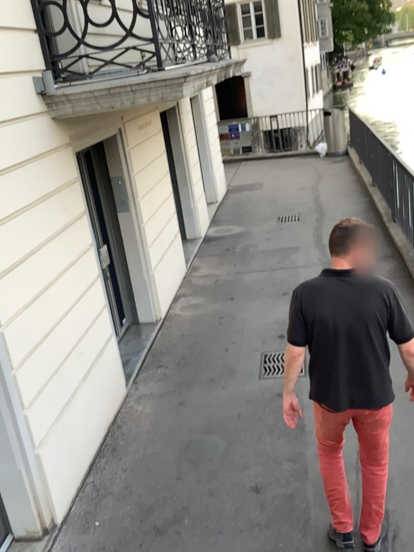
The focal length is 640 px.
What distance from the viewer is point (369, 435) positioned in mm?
3251

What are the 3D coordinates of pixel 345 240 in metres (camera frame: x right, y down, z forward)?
(0.65, -0.16, 3.03)

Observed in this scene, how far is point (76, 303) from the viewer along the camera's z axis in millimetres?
4804

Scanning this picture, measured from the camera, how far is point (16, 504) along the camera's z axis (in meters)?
3.89

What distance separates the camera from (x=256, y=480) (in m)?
4.23

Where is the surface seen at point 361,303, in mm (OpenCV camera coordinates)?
(715, 129, 2977)

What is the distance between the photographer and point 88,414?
4.82 m

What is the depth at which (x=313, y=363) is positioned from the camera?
3.18 meters

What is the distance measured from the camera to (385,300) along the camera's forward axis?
299cm

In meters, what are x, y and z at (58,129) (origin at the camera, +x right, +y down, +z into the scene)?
(-1.09, -1.07, 4.73)

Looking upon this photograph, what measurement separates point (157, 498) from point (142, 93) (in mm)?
2829

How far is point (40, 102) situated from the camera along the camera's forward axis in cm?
452

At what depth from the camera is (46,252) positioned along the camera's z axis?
14.3 ft

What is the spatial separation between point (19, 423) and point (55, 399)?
1.78 ft
